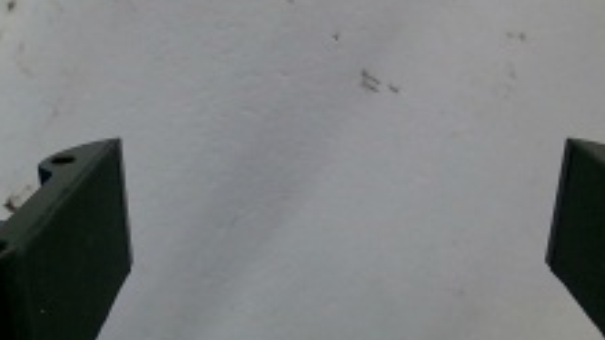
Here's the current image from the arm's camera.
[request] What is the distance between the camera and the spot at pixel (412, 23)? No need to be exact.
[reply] It's 23 centimetres away.
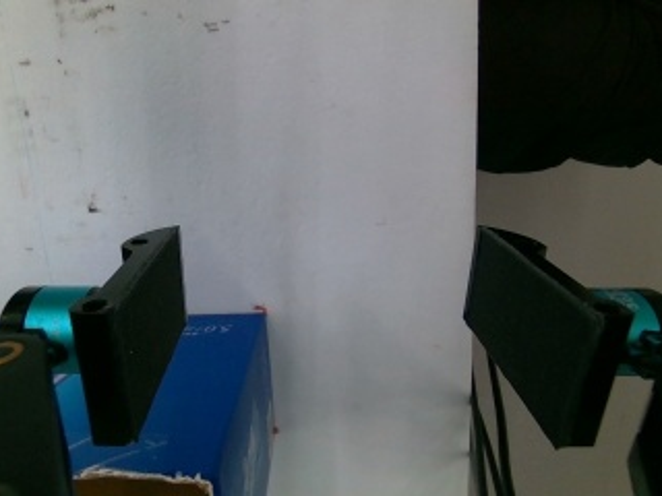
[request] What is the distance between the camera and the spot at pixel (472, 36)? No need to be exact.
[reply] It's 28 centimetres away.
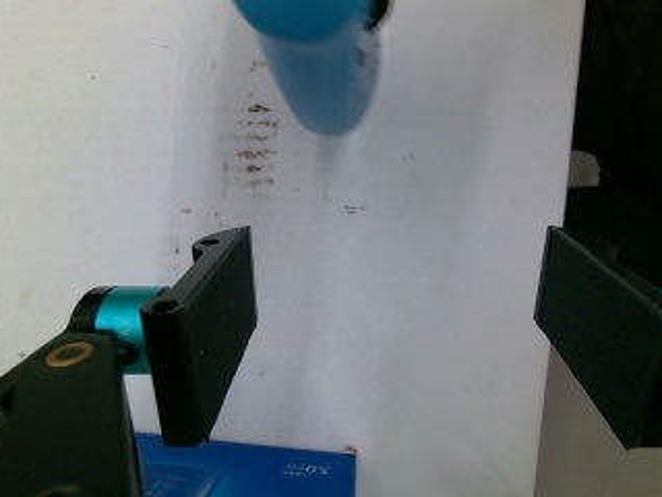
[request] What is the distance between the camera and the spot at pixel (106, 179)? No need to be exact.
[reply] It's 36 centimetres away.
